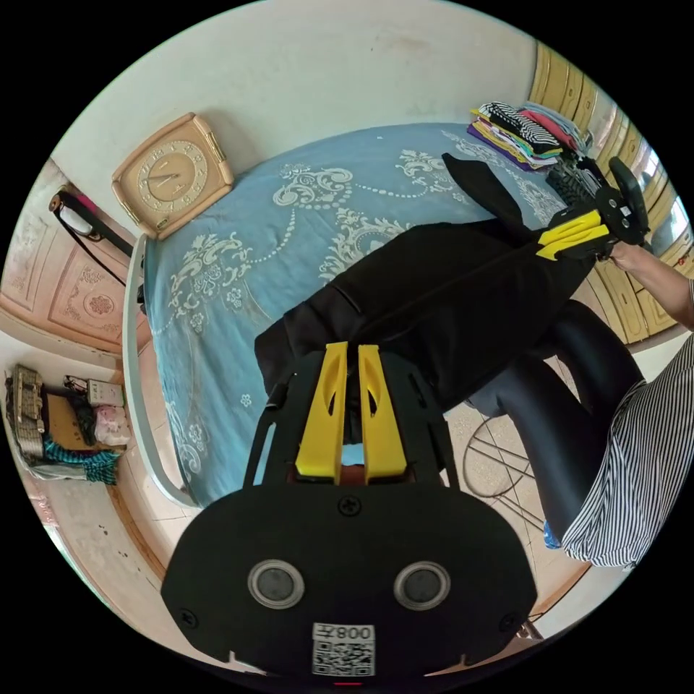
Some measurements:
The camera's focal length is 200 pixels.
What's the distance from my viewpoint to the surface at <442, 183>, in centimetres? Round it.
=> 41 centimetres
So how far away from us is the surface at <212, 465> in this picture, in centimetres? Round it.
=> 30 centimetres
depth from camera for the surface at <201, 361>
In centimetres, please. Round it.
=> 35 centimetres
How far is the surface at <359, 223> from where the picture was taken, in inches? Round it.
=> 15 inches
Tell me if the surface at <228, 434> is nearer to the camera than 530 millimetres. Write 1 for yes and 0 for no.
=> 1
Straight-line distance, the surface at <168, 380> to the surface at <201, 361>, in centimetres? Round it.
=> 11 centimetres
